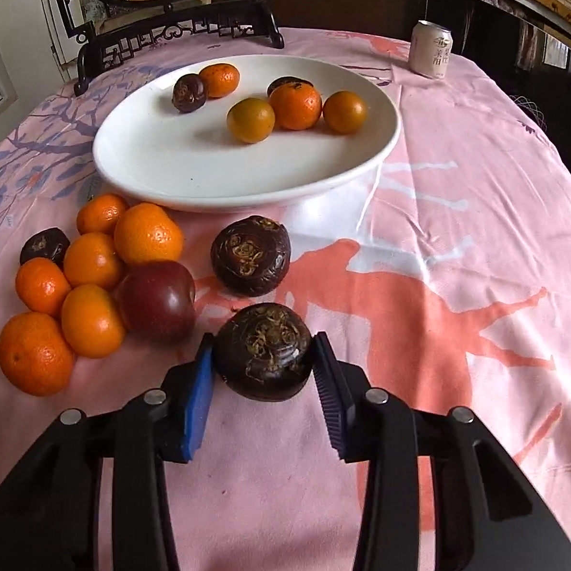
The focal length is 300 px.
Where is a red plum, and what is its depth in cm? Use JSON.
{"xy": [158, 301], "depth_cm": 11.9}
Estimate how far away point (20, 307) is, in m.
0.152
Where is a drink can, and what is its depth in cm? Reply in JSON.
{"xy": [431, 49], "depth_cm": 29.2}
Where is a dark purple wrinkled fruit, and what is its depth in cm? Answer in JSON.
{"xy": [267, 361], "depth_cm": 10.0}
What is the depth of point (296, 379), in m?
0.103
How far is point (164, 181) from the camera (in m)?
0.196
